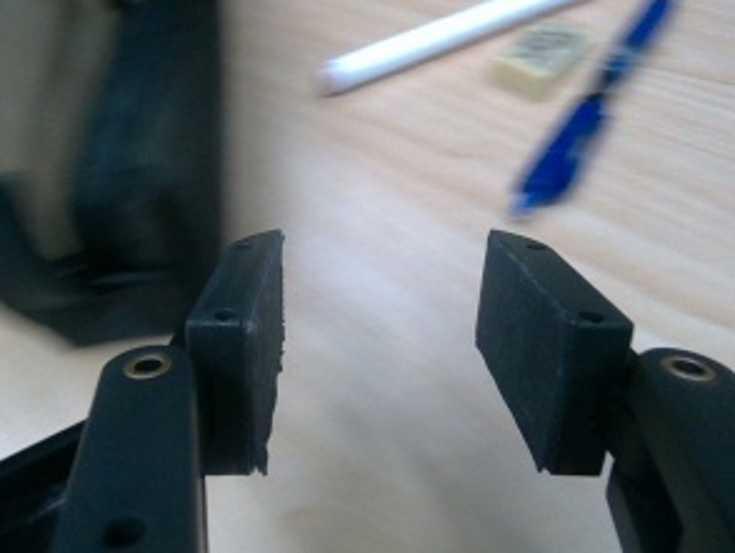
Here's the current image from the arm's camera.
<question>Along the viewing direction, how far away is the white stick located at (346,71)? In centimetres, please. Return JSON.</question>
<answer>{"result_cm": 22}</answer>
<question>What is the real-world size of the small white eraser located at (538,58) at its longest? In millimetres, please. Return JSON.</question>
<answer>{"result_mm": 36}</answer>
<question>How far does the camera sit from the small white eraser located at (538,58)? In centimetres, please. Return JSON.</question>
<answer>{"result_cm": 20}</answer>
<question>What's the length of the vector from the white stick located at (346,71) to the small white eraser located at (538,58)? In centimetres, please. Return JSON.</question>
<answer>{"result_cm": 7}</answer>
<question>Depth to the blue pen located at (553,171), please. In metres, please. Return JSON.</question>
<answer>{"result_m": 0.18}</answer>
